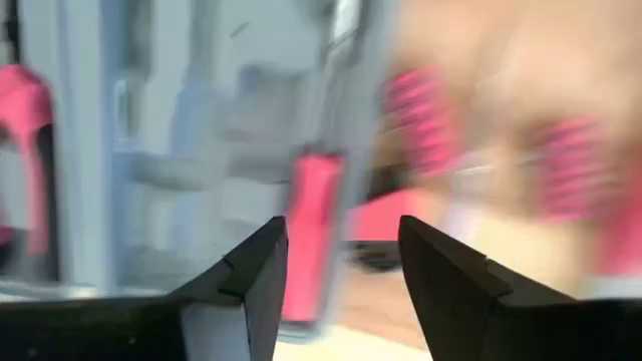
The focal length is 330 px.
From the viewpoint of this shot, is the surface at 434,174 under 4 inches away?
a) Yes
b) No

b)

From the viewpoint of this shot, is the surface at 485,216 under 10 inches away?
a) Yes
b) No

a)

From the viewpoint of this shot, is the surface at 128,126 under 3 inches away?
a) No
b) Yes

a)

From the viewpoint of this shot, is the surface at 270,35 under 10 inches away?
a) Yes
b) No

a)

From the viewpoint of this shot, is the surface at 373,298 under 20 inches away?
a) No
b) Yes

b)

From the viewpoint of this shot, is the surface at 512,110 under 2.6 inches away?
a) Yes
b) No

b)

